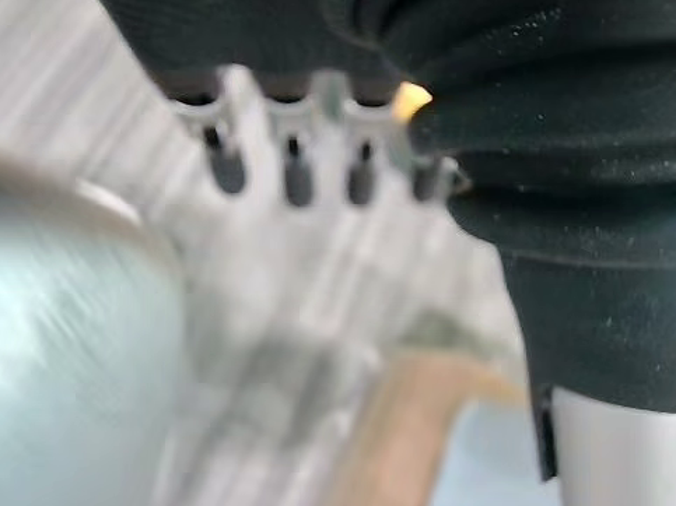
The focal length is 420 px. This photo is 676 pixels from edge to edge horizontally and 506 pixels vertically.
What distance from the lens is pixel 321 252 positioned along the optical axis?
63.0 centimetres

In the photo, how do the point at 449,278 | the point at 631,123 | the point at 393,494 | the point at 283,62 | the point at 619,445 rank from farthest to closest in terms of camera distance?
the point at 449,278 > the point at 393,494 > the point at 283,62 > the point at 619,445 > the point at 631,123

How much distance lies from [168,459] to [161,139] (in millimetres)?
399

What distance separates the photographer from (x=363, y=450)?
1.902ft

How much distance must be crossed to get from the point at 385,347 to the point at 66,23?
59.9cm

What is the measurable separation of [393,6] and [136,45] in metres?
0.061

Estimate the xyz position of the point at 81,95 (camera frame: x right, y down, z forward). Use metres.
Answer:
(-0.301, -0.184, 0.497)

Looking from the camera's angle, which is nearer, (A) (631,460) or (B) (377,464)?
(A) (631,460)

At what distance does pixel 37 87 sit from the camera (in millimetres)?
475

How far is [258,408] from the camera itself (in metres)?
0.558

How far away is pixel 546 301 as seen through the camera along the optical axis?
2.87 inches

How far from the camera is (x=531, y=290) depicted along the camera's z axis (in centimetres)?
7.5

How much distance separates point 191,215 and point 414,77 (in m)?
0.508

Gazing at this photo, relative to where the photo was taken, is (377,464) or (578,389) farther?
(377,464)

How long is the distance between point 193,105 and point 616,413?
0.131 meters

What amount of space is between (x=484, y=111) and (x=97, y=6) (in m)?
0.616

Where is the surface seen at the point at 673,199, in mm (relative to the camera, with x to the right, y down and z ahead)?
(41, -6, 56)

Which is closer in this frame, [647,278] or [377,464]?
[647,278]

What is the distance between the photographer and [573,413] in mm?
78

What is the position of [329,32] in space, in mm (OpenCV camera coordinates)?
(-2, -43, 87)

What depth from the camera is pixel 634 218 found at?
5.6 centimetres

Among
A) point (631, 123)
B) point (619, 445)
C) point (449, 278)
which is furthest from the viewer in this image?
point (449, 278)

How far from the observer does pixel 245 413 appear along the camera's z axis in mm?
548
